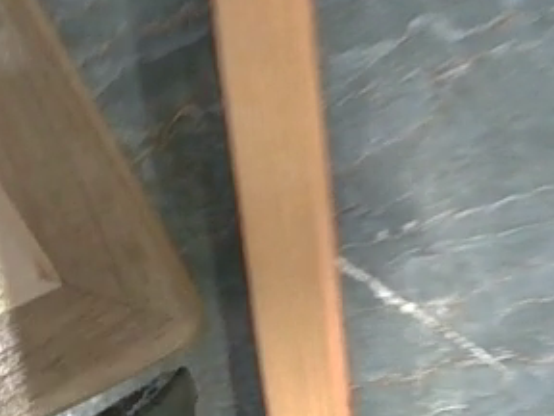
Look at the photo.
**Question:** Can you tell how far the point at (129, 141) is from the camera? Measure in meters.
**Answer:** Its depth is about 0.184 m.

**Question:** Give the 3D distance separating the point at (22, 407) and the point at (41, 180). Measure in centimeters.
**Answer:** About 4.5 cm apart.

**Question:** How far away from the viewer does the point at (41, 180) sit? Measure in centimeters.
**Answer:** About 15.8 cm from the camera.

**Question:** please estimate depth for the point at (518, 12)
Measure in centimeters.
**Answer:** Roughly 18.9 cm.

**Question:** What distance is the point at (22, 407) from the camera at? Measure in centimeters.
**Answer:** I'd say 16.7 cm.

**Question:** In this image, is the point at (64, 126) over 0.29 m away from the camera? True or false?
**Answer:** false

